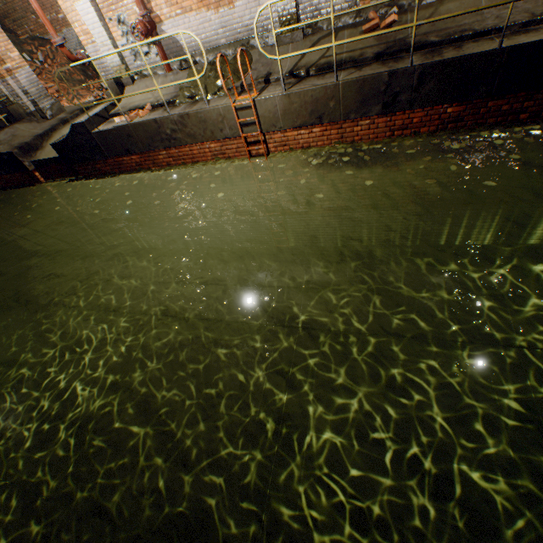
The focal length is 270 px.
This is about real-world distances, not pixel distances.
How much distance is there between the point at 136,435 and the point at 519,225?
10.8 m

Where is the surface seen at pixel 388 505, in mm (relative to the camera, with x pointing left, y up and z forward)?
(-2175, -4358, 5062)

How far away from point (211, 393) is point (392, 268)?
19.8 feet

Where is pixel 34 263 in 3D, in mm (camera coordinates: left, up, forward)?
(11007, 374, 12602)

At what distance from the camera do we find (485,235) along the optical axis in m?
6.81

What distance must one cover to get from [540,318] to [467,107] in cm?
500

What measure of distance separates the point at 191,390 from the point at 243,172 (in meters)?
6.04

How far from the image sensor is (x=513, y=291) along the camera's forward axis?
6570 mm

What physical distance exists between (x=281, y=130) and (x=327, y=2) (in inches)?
116

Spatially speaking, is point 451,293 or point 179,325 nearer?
point 451,293

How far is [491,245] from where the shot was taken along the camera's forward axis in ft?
22.7

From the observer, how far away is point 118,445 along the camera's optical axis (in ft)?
22.7

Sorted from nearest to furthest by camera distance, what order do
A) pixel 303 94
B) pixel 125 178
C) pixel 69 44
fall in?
pixel 303 94 → pixel 125 178 → pixel 69 44

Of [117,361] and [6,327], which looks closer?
[117,361]

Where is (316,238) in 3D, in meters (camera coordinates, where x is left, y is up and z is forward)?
(-1.37, 0.98, 8.18)

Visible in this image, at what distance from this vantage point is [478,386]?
5.90 metres

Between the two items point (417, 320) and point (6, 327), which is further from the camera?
point (6, 327)

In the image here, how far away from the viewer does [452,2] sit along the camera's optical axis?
5.30 m

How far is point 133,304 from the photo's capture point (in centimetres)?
984

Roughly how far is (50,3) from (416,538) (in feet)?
68.4

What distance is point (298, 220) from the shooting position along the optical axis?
7.80 m

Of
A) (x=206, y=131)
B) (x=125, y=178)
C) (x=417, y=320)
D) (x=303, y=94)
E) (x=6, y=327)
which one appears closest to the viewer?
(x=303, y=94)

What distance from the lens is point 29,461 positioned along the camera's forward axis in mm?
7059
